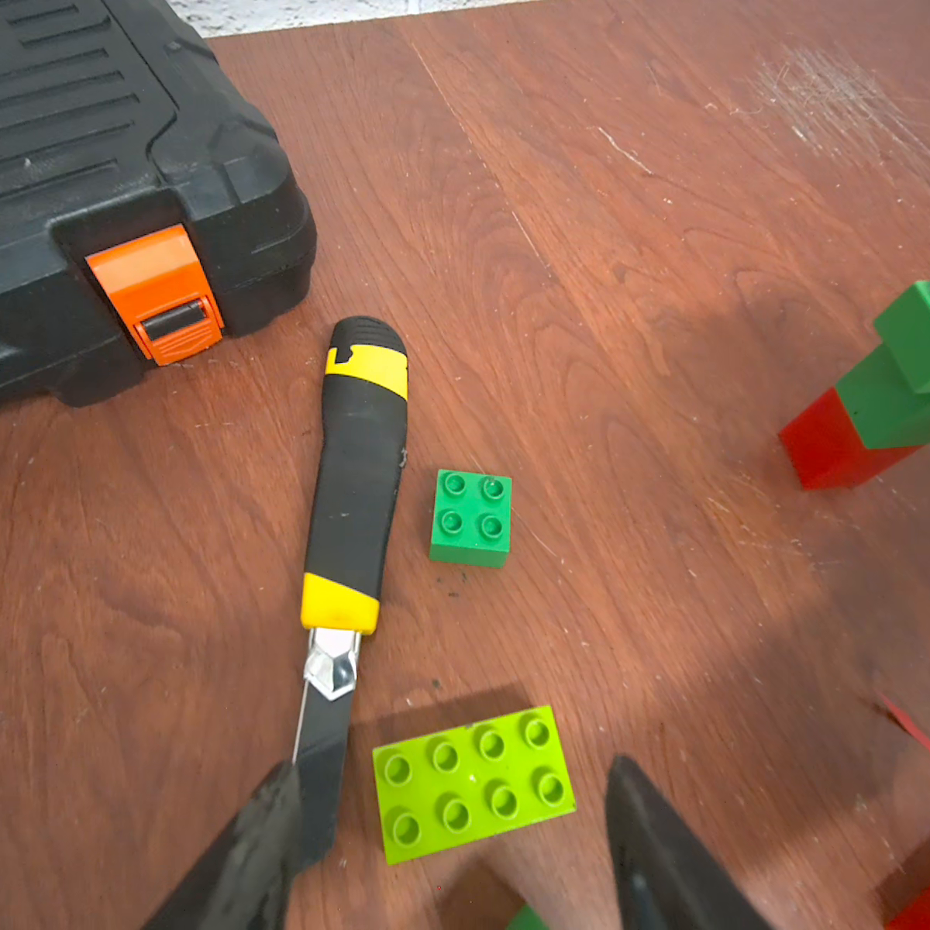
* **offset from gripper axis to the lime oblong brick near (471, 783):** 0.2 in right / 2.8 in down
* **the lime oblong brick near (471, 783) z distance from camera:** 6.7 in
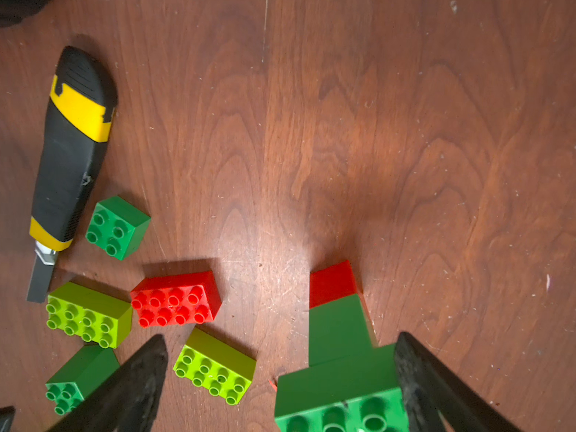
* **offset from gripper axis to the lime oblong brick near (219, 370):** 2.1 in left / 4.6 in down
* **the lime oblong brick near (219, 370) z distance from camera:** 8.1 in
